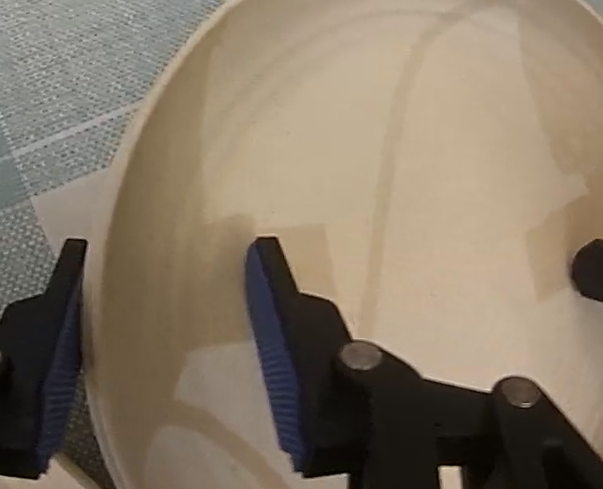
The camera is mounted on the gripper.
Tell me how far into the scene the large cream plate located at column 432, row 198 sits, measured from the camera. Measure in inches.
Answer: 6.9 in
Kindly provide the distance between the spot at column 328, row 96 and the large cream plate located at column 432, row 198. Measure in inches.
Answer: 1.9 in
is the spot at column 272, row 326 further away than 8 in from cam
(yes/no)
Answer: no
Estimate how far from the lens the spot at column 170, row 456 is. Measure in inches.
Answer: 5.0 in
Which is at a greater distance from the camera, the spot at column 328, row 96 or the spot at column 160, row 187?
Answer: the spot at column 328, row 96
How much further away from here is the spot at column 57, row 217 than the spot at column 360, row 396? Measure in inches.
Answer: 2.3 in
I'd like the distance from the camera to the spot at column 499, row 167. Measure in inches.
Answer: 7.3 in
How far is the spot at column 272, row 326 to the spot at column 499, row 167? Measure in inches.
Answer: 4.7 in
